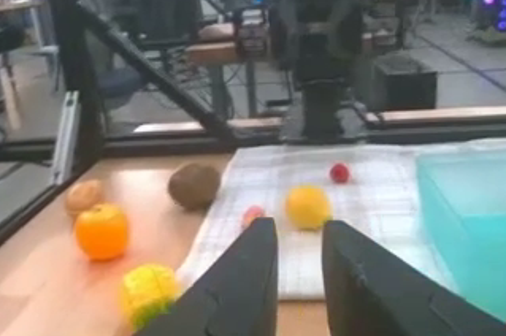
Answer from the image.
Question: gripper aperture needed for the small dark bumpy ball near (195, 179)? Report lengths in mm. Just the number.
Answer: 59

